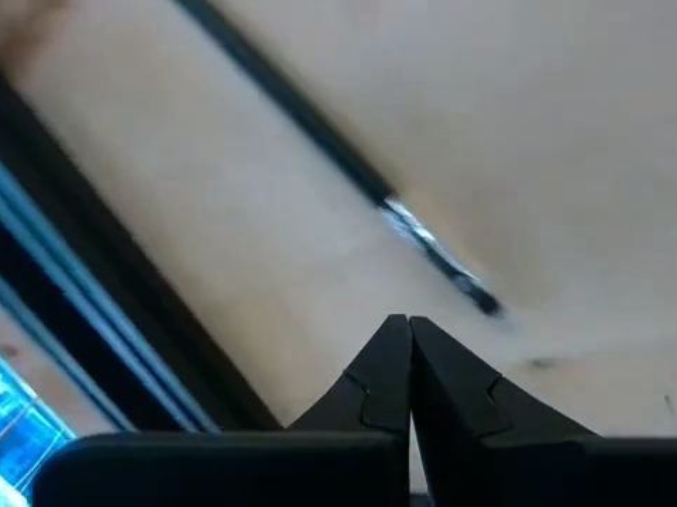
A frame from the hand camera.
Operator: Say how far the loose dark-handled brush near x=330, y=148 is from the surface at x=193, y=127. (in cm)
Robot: 4.0
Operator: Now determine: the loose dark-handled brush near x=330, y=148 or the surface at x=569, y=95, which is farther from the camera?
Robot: loose dark-handled brush near x=330, y=148
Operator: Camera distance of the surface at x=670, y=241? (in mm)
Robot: 83
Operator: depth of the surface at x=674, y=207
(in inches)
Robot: 3.1
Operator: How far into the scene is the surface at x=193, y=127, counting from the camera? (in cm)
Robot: 12.1
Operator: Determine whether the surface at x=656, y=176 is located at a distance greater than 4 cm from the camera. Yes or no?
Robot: Yes.
